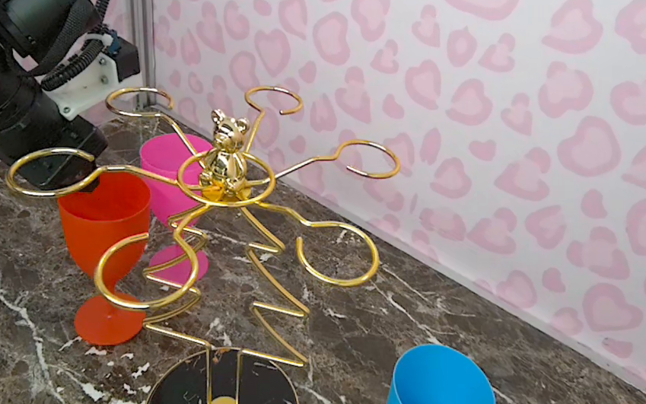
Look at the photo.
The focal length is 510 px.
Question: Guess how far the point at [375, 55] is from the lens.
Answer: I'd say 73.7 centimeters.

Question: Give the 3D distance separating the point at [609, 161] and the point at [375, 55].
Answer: 33.9 centimeters

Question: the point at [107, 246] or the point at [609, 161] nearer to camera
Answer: Pretty sure it's the point at [107, 246].

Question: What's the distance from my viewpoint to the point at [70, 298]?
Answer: Maybe 63.6 centimeters.

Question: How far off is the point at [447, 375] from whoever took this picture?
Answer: The depth is 44.6 centimeters.

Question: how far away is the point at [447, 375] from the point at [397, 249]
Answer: Around 35.5 centimeters.

